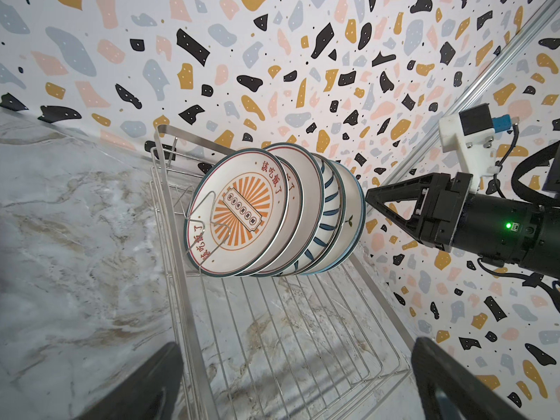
> Is the gripper going to be short of the plate at (238, 203) even after moving 50 cm in the direction it points?
no
> How big is the gap between the gripper tips and the dish rack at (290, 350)? (Unit: cm) Digits only.
28.4
> Looking at the gripper, is the plate at (238, 203) off to its left or its right?
left
